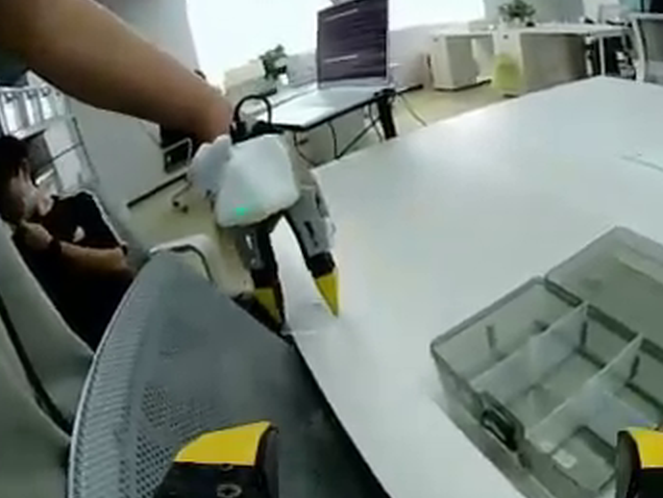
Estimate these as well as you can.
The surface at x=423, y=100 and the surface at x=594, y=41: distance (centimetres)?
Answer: Approx. 203.8cm
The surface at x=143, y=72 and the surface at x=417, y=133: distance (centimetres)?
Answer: Approx. 65.4cm
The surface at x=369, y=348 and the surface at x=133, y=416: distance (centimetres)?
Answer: Approx. 22.7cm
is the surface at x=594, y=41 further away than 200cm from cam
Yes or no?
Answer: Yes
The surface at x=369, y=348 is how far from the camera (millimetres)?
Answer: Approx. 364mm
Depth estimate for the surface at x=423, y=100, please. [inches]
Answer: Approx. 171.2in
